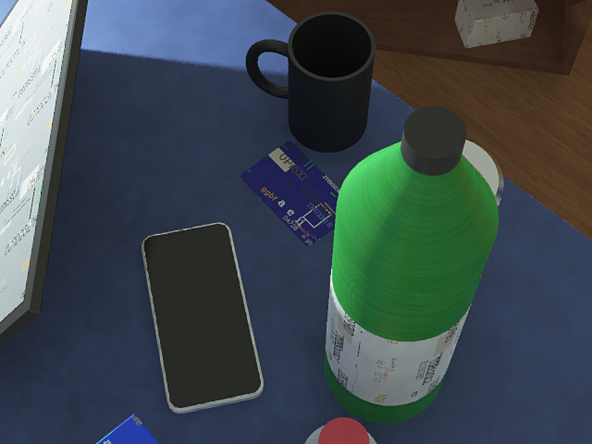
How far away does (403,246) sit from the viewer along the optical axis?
0.531m

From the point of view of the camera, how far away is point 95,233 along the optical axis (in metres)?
0.820

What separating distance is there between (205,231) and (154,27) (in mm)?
217

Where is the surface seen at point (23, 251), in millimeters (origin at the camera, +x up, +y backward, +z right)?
(-18, -626, -164)

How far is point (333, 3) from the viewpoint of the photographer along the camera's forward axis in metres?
1.901

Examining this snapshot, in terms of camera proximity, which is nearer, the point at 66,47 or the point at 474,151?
the point at 66,47

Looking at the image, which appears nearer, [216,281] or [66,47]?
[66,47]

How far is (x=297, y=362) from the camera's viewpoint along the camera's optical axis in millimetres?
769

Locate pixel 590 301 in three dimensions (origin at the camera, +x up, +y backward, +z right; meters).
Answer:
(-0.060, -0.794, 0.225)

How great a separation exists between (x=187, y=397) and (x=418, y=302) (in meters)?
0.248

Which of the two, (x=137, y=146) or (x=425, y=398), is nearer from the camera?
(x=425, y=398)

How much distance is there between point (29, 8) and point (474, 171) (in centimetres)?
42.9

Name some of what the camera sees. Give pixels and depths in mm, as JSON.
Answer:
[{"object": "card", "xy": [295, 191], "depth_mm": 838}, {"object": "phone", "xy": [201, 318], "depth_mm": 776}]

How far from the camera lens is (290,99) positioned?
2.713ft

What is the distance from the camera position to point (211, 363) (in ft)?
2.491

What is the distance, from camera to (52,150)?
0.639m

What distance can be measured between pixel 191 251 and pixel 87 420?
0.150 meters

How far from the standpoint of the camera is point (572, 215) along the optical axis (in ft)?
5.607
